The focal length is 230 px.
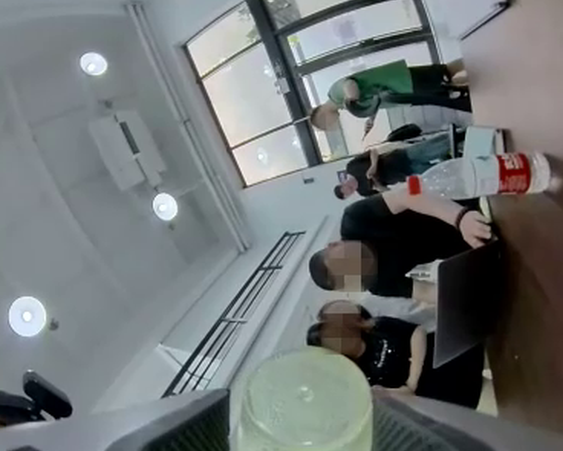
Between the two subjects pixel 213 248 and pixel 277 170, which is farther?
pixel 213 248

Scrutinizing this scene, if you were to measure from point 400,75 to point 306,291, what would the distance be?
2471mm

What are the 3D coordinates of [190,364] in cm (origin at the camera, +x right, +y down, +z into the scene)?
(-130.7, 185.2, 270.6)

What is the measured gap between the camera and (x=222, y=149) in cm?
498.3

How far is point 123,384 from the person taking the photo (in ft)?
9.432

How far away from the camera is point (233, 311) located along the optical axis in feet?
11.019

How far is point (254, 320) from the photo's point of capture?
8.176ft

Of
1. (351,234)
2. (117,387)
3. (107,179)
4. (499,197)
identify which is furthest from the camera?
(107,179)

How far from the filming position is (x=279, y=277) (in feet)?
10.125

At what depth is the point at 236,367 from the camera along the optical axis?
2.016m

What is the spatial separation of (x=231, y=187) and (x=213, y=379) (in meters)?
4.009

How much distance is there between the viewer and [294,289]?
2.861 m

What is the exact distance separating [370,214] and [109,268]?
4.472 m

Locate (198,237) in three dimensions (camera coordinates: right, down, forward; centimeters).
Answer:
(-198.1, 24.8, 540.2)

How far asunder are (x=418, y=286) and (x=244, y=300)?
10.044ft

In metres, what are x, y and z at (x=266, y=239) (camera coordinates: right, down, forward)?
(-0.340, 0.313, 5.385)

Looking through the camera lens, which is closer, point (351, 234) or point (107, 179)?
point (351, 234)

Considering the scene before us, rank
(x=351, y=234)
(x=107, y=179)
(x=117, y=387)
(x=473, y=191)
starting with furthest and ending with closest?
(x=107, y=179)
(x=117, y=387)
(x=351, y=234)
(x=473, y=191)

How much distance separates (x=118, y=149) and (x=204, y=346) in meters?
3.555

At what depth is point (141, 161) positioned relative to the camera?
404.4 cm

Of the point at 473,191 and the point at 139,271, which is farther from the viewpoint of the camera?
the point at 139,271

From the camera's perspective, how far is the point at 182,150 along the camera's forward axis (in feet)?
15.576

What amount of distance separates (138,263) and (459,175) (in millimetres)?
4933
